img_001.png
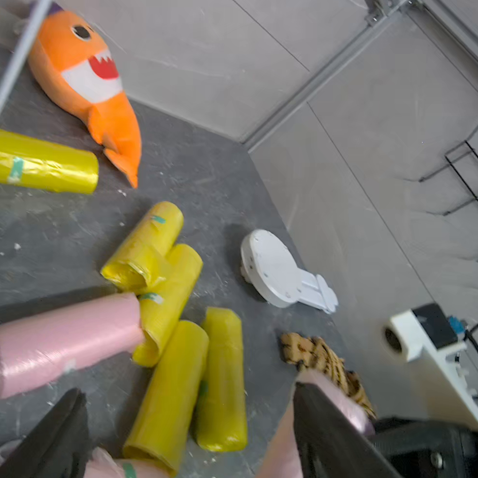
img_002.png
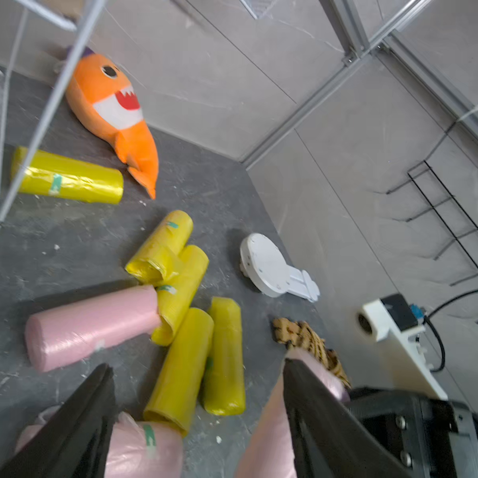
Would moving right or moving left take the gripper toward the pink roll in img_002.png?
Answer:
left
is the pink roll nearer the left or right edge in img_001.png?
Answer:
left
